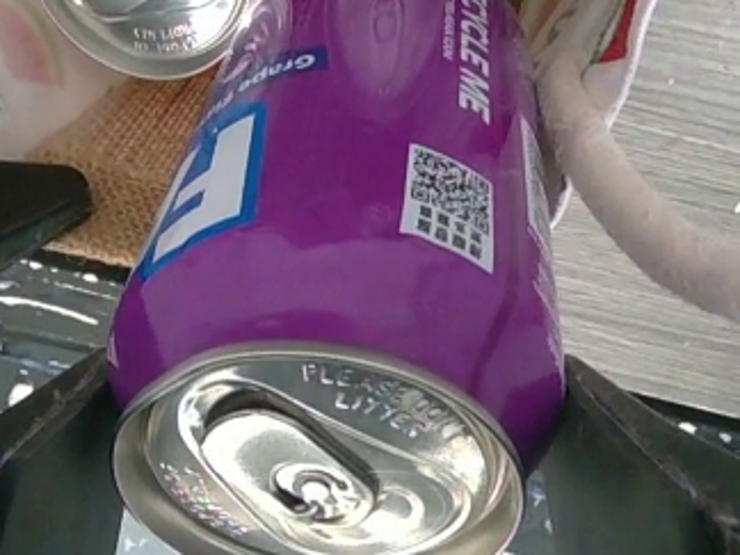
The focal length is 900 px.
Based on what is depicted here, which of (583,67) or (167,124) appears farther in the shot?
(167,124)

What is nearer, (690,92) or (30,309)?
(690,92)

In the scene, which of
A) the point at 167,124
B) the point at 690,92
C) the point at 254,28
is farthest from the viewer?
the point at 690,92

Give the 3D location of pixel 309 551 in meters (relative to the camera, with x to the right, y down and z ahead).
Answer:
(-0.009, 0.039, 0.127)

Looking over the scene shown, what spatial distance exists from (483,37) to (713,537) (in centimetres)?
10.1

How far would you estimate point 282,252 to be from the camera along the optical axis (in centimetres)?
10.7

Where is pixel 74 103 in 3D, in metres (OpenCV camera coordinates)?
(-0.076, -0.045, 0.228)

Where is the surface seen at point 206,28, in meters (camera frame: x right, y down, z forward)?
(-0.036, -0.056, 0.199)

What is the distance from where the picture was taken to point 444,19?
6.08 inches

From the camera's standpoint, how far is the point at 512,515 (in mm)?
119

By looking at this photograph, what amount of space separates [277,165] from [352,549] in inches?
2.13

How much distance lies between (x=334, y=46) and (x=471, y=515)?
74 millimetres

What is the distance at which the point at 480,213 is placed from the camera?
11.8 centimetres

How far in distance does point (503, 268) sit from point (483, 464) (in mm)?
25

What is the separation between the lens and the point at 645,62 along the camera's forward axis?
0.982 feet

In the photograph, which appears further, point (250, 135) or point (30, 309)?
point (30, 309)

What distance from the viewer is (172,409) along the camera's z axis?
111 millimetres

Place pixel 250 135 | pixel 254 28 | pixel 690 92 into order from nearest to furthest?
pixel 250 135
pixel 254 28
pixel 690 92

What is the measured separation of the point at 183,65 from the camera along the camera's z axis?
0.205 m

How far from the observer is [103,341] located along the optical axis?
41.9 centimetres

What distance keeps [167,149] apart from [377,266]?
0.123 m

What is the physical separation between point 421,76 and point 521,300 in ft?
0.136

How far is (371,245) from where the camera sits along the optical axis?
0.107 metres
